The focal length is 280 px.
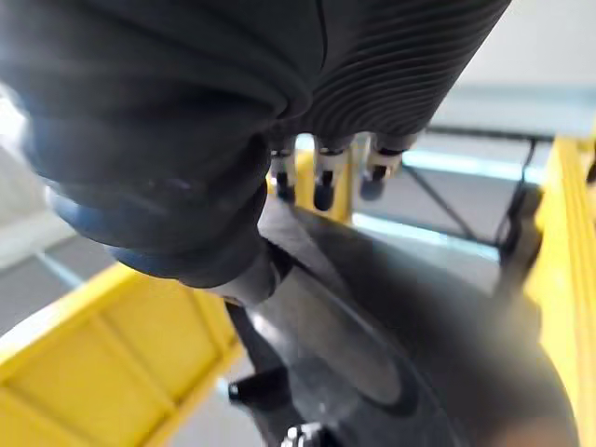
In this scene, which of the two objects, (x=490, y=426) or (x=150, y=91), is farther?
(x=490, y=426)

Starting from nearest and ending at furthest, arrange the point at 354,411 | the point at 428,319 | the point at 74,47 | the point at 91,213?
the point at 74,47 < the point at 91,213 < the point at 428,319 < the point at 354,411

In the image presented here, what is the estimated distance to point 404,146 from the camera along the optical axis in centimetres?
11.8

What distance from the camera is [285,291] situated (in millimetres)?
110

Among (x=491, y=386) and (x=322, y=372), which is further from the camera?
(x=322, y=372)

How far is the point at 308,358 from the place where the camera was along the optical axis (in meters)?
0.142

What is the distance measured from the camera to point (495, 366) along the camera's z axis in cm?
7.1

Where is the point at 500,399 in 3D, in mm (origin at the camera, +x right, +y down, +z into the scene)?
(52, 41, 69)

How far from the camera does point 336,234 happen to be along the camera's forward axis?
107 mm

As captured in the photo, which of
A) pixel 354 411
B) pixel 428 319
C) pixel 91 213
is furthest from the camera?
pixel 354 411

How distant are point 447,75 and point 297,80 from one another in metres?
0.046

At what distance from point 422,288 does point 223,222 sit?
0.216 feet

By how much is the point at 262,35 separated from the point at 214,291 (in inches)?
2.62

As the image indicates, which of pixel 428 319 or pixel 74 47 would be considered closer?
pixel 74 47

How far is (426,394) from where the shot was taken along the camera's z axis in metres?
0.073

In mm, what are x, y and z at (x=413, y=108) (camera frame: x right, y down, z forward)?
(39, -40, 89)

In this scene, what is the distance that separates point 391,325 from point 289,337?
0.072 metres

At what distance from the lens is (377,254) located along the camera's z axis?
97 millimetres

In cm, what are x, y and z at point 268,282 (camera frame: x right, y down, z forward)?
(-0.8, 1.6, 9.9)

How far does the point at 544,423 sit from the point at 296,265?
7.5 centimetres

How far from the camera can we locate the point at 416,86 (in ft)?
0.256

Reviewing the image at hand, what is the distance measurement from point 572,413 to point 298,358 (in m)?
0.104

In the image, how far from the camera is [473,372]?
0.072 m
